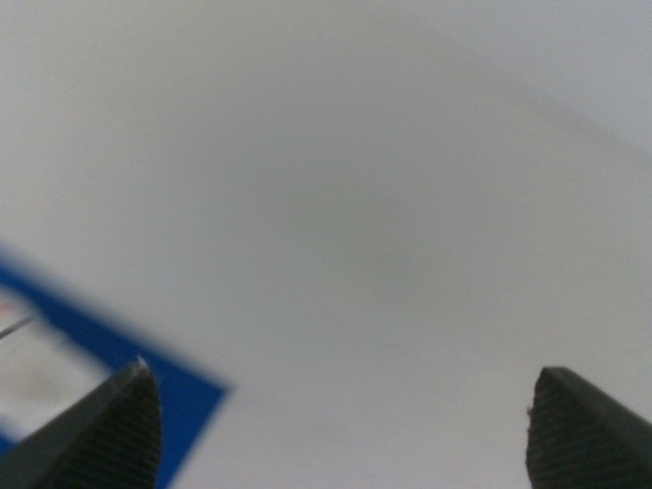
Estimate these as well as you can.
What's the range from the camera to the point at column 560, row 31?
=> It's roughly 41.9 centimeters from the lens.
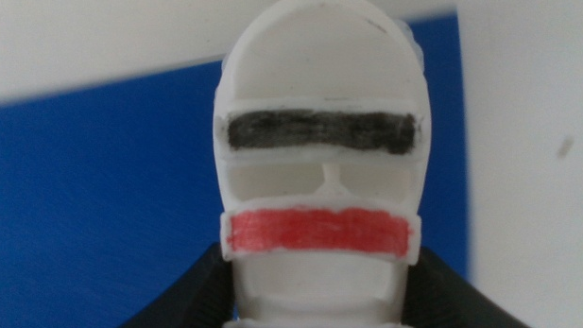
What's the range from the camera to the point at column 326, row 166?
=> It's roughly 9.0 centimeters from the lens.
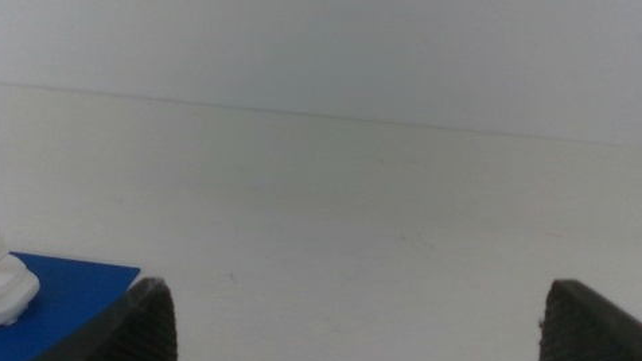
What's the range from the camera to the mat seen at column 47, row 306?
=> It's roughly 38.1 centimeters from the lens.
